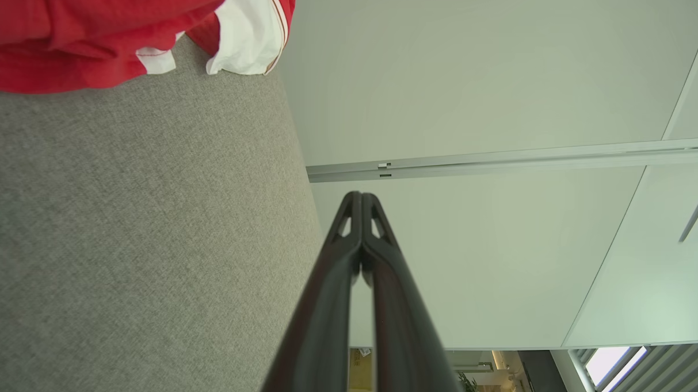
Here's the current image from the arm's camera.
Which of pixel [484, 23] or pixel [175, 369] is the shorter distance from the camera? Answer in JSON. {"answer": "pixel [175, 369]"}
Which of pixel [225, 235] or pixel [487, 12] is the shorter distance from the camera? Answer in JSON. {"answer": "pixel [225, 235]"}
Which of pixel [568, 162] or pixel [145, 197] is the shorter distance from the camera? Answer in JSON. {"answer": "pixel [145, 197]"}
